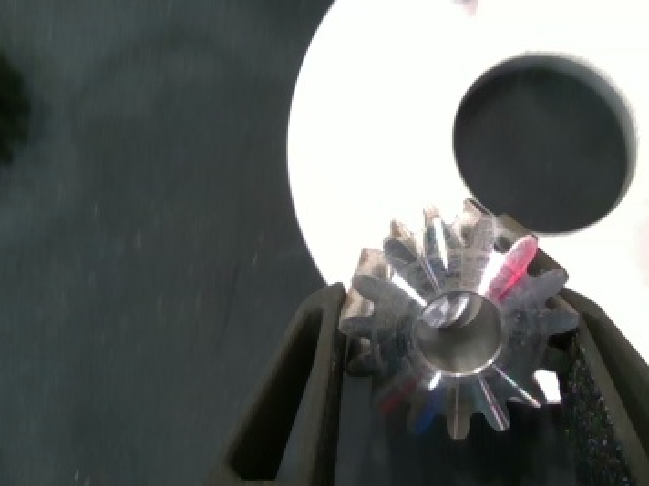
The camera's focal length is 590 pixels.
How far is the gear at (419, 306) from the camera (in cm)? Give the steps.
True size ~ 3.7 cm
Opposite edges: (352, 280), (543, 356)
Apparent size = sqrt((543 - 352)**2 + (356 - 280)**2) = 206 px
Distance from the camera = focal length * true size / apparent size = 590 * 3.7 / 206 = 10.6 cm
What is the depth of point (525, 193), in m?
0.165
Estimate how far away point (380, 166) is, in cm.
15.8
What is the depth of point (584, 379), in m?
0.099
